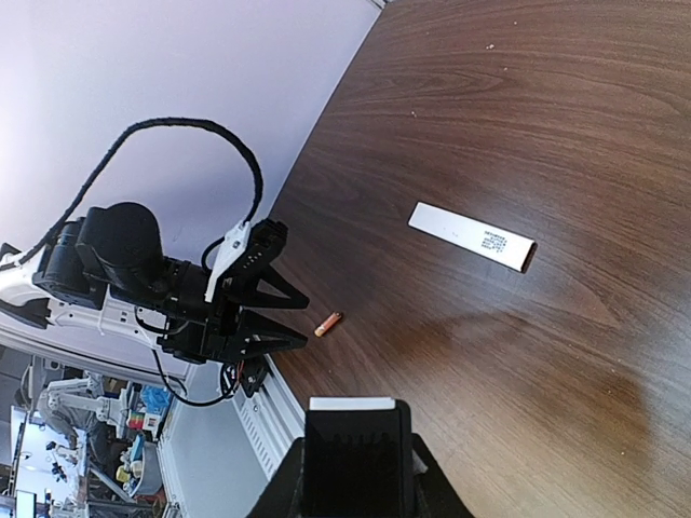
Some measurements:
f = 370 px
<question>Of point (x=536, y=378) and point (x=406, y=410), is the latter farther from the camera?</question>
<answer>No.</answer>
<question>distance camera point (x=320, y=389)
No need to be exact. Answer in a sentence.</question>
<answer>The camera sees point (x=320, y=389) at a depth of 17 in.</answer>
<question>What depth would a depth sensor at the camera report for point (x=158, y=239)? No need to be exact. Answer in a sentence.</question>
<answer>From the look of it, point (x=158, y=239) is 10 in from the camera.</answer>
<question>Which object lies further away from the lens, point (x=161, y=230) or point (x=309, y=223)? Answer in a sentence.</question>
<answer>For point (x=161, y=230) versus point (x=309, y=223), the deeper object is point (x=161, y=230).</answer>
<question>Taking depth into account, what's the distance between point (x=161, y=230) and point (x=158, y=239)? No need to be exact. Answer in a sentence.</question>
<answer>Taking depth into account, point (x=161, y=230) and point (x=158, y=239) are 19 in apart.</answer>
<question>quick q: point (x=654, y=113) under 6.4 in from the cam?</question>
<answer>No.</answer>
